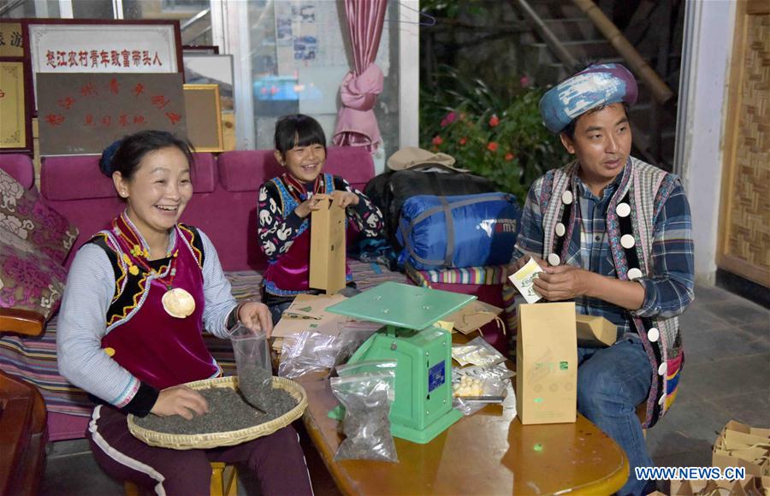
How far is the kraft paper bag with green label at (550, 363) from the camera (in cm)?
165.1
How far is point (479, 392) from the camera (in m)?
1.783
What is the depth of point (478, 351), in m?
1.979
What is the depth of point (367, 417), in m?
1.524
